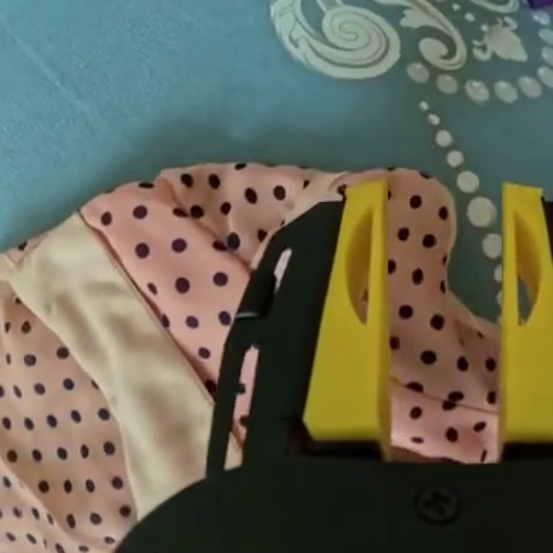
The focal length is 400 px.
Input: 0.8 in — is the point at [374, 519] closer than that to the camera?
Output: no
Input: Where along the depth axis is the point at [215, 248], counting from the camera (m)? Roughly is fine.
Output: 0.21 m
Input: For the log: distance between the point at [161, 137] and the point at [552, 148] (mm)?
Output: 283 mm
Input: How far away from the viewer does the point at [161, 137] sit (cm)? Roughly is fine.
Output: 25 cm
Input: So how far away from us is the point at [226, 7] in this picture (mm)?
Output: 260 mm
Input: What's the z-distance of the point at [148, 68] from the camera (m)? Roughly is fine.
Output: 0.25 m
